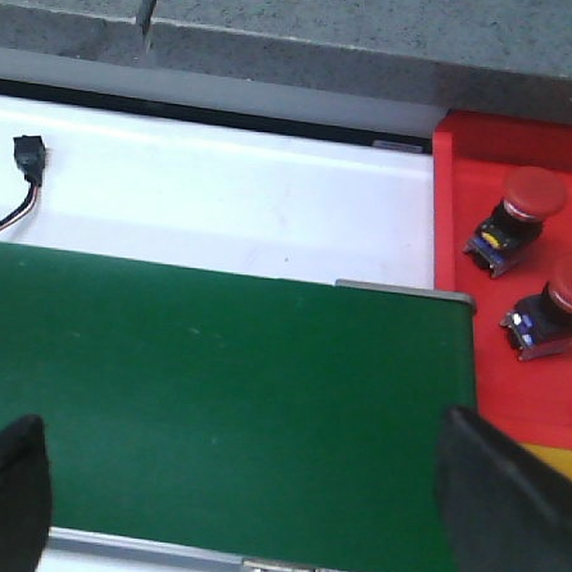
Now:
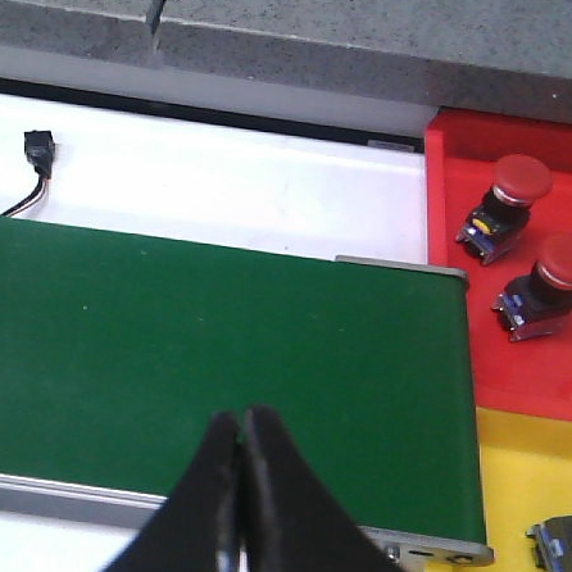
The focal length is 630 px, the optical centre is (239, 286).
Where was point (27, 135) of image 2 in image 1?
[16, 140]
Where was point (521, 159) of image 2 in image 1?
[534, 172]
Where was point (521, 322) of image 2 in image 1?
[530, 342]
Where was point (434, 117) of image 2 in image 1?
[443, 118]
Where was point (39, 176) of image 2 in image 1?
[29, 184]
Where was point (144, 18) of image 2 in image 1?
[134, 19]
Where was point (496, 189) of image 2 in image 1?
[507, 203]
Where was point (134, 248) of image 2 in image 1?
[126, 274]
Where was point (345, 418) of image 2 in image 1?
[346, 460]
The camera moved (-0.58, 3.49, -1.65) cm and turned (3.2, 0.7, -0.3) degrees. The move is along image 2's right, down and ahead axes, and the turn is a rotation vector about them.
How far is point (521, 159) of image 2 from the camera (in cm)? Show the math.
Match in image 1: (534, 172)
Lens distortion: small
Without the rotation = (534, 172) rotated by (-3.2, -0.7, 0.3) degrees = (523, 210)
Parallax in y = 210 - 159 = 51 px
Pixels from centre = 210 - 286 = -76 px
Depth = (focal length * move down - pixels from centre * move ahead) / parallax = (630 * 3.49 - (-76) * (-1.65)) / 51 = (2198.7 - 125.4) / 51 = 2073.3 / 51 = 40.7 cm
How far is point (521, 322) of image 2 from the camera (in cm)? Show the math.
Match in image 1: (530, 342)
Lens distortion: small
Without the rotation = (530, 342) rotated by (-3.2, -0.7, 0.3) degrees = (522, 379)
Parallax in y = 379 - 322 = 57 px
Pixels from centre = 379 - 286 = 93 px
Depth = (focal length * move down - pixels from centre * move ahead) / parallax = (630 * 3.49 - 93 * (-1.65)) / 57 = (2198.7 - (-153.45)) / 57 = 2352.15 / 57 = 41.3 cm
